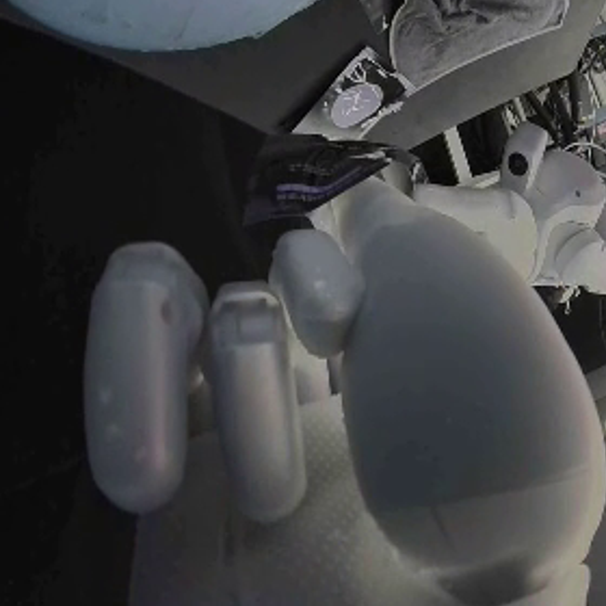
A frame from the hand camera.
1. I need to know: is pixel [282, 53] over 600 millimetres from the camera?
No
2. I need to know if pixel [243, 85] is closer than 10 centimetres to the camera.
No
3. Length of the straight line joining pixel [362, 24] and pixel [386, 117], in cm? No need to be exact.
22 centimetres
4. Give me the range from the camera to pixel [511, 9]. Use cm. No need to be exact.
23 centimetres
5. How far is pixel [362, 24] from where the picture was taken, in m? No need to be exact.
0.27 metres
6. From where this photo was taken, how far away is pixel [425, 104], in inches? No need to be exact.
18 inches
